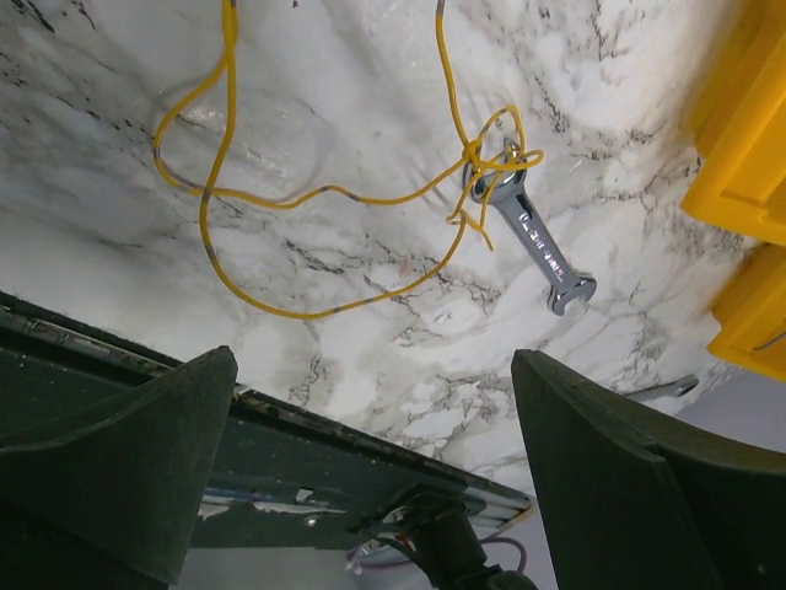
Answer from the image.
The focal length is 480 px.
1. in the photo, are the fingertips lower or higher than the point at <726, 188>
The fingertips are lower in the photo.
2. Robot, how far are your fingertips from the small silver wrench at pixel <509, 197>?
Close to 8.9 centimeters.
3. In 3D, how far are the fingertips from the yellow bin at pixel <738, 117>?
Around 15.9 centimeters, I'd say.
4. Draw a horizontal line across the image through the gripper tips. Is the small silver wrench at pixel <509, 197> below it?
No.
